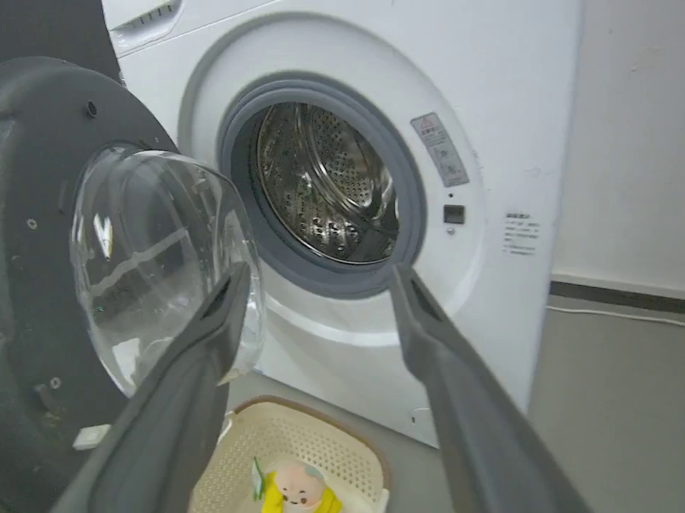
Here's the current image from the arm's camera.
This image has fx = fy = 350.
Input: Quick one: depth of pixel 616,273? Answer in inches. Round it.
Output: 34 in
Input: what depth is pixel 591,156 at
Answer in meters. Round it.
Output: 0.76 m
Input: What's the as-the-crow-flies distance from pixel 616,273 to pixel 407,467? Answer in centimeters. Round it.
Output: 67 cm
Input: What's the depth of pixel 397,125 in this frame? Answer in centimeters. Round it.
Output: 38 cm
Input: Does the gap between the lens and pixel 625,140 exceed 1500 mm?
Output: No
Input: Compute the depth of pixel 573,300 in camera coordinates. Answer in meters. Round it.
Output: 0.94 m
